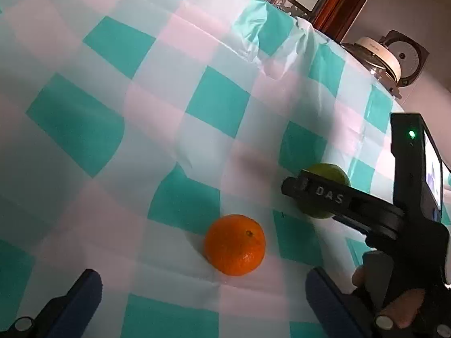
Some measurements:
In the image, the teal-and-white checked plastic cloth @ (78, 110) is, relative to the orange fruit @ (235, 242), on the left.
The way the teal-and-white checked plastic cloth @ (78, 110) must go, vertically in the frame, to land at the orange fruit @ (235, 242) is down.
